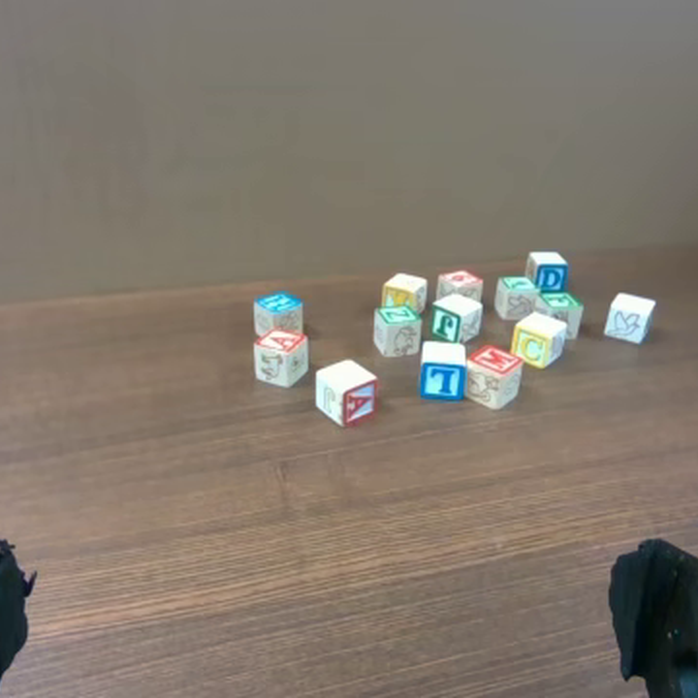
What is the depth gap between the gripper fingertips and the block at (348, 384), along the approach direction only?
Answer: It's 28.5 centimetres.
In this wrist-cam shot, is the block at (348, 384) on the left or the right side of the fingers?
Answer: Right, judging by the image.
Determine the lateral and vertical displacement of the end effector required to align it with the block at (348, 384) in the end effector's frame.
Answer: It's 1.1 centimetres to the right and 12.7 centimetres down in the gripper's frame.
